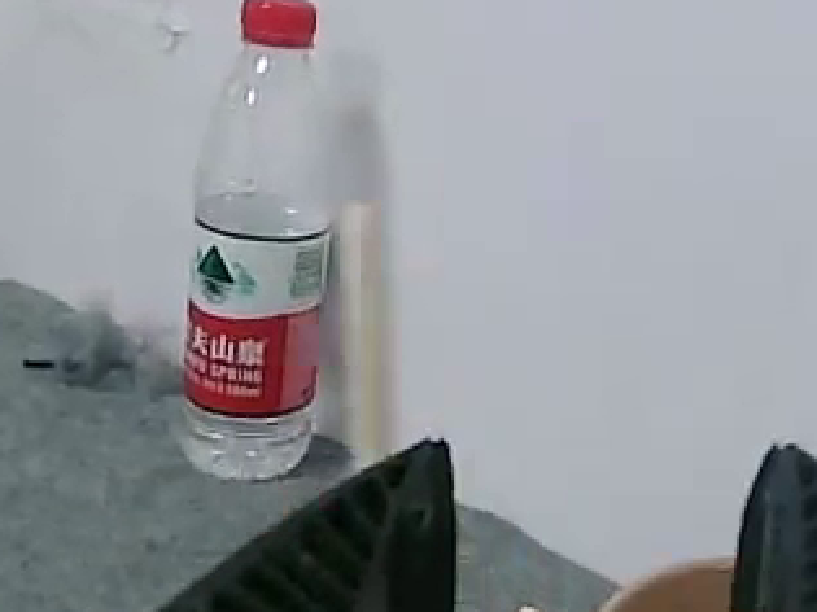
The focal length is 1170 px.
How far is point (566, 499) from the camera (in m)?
0.57
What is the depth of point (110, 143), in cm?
70.2
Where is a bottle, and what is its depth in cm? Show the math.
Location: (255, 255)
Endpoints: (196, 232), (333, 242)
Size in the image = √((333 - 196)² + (242 - 232)²) = 137 px
Actual size ≈ 6.4 cm
Depth = focal length × actual size / size in the image = 1170 × 6.4 / 137 = 54.7 cm
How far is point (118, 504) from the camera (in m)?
0.54
